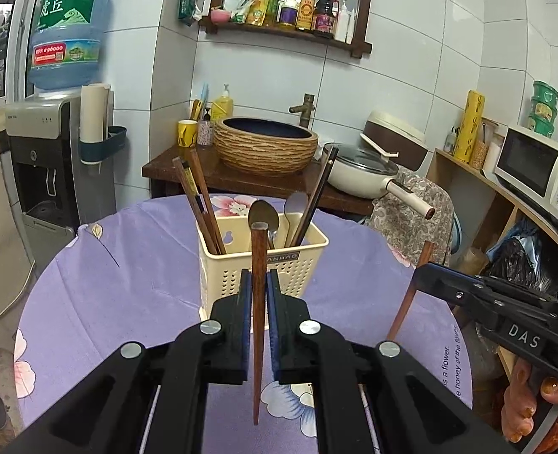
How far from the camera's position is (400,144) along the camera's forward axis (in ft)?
3.01

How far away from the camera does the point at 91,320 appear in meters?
0.28

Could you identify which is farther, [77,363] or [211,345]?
[77,363]

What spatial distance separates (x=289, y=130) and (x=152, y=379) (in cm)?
105.9

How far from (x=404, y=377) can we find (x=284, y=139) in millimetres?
764

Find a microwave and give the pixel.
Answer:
(536, 169)

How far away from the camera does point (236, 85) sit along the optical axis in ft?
3.38

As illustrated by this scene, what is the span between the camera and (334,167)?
0.80m

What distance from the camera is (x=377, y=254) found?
0.54 meters

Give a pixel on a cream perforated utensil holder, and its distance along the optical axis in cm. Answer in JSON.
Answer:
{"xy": [292, 270], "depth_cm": 29.5}

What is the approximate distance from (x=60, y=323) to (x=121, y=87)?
77.6 centimetres

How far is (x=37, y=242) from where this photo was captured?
65.8 centimetres

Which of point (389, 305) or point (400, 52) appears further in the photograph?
point (400, 52)

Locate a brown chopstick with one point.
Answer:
(258,338)

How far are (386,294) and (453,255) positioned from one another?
1.00 metres

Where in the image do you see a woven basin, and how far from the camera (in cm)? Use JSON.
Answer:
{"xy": [266, 148], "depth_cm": 76.2}

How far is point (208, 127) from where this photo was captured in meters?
0.99

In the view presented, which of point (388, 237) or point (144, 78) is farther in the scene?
point (388, 237)

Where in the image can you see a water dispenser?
[43, 157]

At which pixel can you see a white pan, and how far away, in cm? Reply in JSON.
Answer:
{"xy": [363, 173], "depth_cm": 75.7}

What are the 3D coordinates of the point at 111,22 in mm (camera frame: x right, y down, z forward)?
(-558, -690, 531)

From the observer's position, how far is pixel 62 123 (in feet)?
1.54

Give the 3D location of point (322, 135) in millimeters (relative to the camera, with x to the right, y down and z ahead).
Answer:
(210, -424, 1150)
